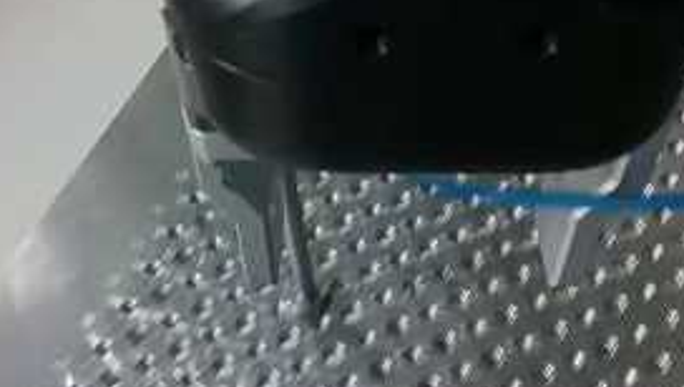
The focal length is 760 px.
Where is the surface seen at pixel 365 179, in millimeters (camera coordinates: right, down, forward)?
(11, -6, 356)

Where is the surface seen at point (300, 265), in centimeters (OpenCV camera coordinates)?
(-1.7, 2.9, 30.5)

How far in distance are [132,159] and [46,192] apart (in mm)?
1000

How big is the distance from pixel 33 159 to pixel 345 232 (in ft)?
3.707

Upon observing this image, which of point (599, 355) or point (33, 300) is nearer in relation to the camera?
point (599, 355)

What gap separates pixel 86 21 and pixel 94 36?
4.8 centimetres

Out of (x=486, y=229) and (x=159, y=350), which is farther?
(x=486, y=229)

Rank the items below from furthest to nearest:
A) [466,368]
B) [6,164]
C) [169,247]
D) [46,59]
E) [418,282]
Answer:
[46,59] → [6,164] → [169,247] → [418,282] → [466,368]

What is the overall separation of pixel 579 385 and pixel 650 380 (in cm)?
2.7

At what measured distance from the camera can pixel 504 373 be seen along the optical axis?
29.7 cm

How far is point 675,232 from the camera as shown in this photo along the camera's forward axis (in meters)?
0.329

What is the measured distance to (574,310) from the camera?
12.21 inches

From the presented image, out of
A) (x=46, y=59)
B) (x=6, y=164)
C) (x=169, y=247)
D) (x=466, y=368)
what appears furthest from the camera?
(x=46, y=59)

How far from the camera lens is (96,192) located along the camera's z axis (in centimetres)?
36.2

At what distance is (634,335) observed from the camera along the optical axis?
0.302 meters

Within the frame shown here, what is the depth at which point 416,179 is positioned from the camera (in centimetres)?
35.3

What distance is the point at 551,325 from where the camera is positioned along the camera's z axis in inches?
12.00

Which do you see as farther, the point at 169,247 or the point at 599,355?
the point at 169,247

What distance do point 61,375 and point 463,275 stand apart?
170mm

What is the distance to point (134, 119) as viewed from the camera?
388 millimetres

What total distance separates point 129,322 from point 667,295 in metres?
0.223

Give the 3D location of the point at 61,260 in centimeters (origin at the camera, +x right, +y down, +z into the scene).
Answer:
(-12.4, 3.0, 34.1)

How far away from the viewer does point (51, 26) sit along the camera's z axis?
4.989 ft
